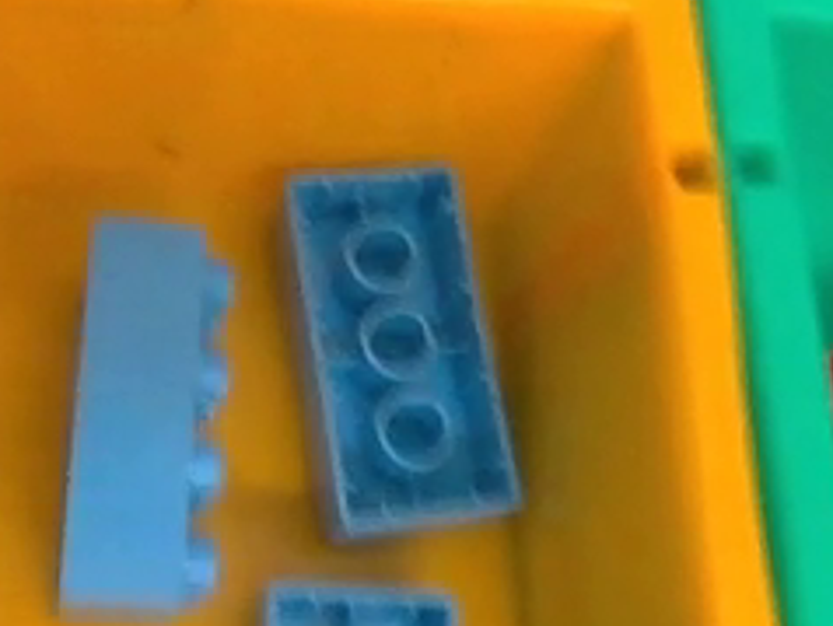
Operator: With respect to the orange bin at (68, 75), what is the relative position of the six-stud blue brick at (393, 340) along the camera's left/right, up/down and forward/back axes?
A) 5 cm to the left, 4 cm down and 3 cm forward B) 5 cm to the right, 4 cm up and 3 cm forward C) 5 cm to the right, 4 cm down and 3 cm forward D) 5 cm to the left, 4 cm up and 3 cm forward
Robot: C
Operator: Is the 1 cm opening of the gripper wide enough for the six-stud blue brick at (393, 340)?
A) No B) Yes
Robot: A
